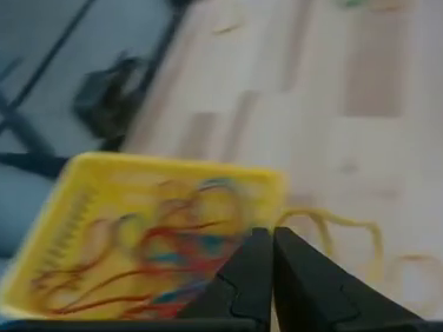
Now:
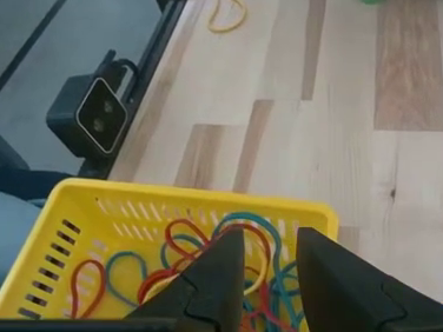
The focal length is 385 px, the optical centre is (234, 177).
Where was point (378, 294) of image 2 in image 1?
on the gripper
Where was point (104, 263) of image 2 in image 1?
[113, 221]
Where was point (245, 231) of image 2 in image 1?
[219, 193]
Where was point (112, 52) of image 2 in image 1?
[124, 51]
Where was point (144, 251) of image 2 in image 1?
[145, 213]
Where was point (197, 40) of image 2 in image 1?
[200, 40]
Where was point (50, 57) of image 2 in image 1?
[79, 54]
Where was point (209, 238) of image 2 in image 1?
[193, 200]
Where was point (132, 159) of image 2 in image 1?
[140, 141]
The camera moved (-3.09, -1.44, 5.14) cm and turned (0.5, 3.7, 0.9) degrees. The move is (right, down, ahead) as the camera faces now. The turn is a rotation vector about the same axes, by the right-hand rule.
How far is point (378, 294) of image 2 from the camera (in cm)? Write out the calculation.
In image 1: it moves with the camera, so can't triangulate
Depth by eye: about 6.7 cm
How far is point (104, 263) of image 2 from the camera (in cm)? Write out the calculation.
In image 1: (113, 221)
Lens distortion: small
Without the rotation = (113, 221) rotated by (-0.5, -3.7, -0.9) degrees = (86, 228)
Disparity in y = 228 - 263 = -35 px
Pixels from centre = 228 - 177 = 51 px
Depth = (focal length * move down - pixels from centre * move ahead) / disparity = (385 * (-1.44) - 51 * 5.14) / (-35) = (-554.4 - 262.14) / (-35) = -816.54 / (-35) = 23.3 cm
